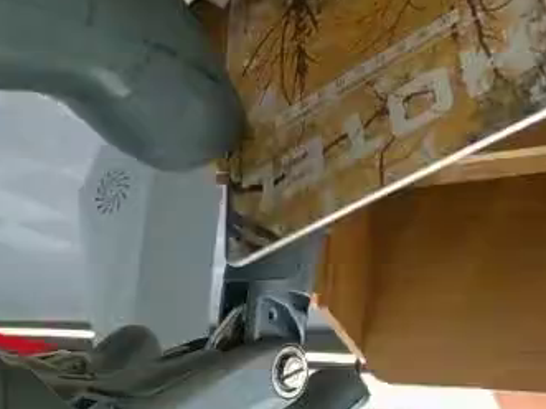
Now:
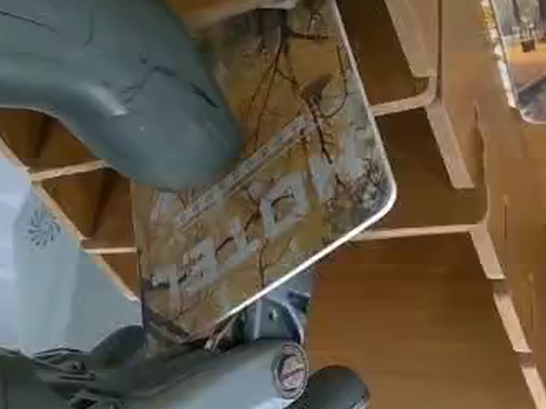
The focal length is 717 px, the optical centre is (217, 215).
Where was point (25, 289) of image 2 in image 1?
[97, 258]
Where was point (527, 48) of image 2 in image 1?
out of view
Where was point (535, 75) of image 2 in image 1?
out of view
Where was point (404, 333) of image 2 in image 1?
out of view
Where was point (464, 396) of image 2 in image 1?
out of view
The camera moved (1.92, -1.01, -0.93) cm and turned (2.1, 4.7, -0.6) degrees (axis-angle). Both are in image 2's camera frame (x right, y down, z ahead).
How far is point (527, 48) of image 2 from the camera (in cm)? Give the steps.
Same point in image 1: out of view, so can't triangulate
Depth by eye ≈ 14.6 cm
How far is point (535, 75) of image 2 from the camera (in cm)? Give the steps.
Same point in image 1: out of view, so can't triangulate
Depth by eye ≈ 14.9 cm
